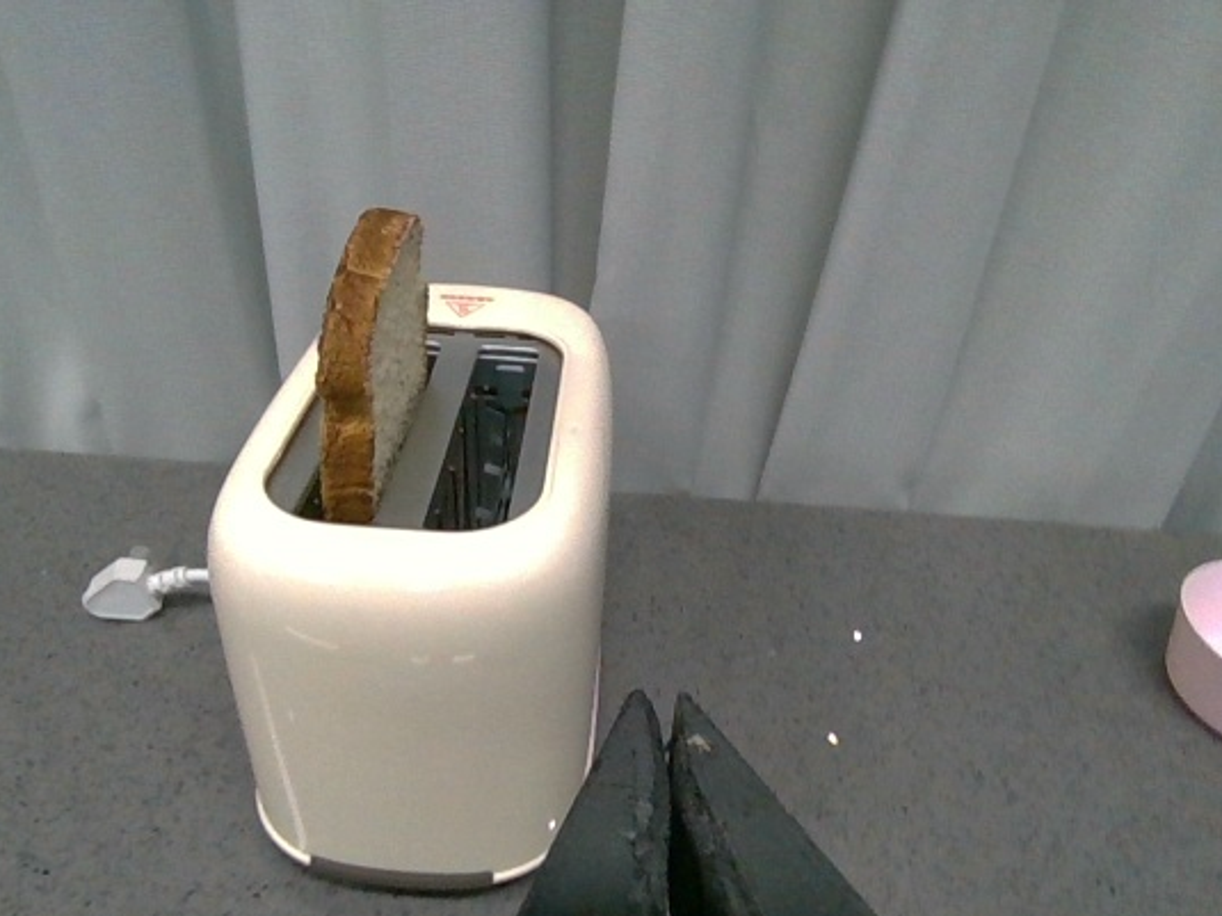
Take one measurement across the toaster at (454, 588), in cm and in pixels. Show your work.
Actual size ≈ 12.2 cm
Endpoints: (211, 575), (601, 596)
Apparent size = sqrt((601 - 211)^2 + (596 - 575)^2) = 391 px
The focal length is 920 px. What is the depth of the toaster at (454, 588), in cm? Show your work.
Distance = focal length * actual size / apparent size = 920 * 12.2 / 391 = 28.7 cm
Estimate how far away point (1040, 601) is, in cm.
52.7
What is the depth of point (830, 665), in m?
0.475
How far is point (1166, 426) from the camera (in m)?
0.536
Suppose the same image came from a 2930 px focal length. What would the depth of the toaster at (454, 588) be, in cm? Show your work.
Distance = focal length * actual size / apparent size = 2930 * 12.2 / 391 = 91.4 cm
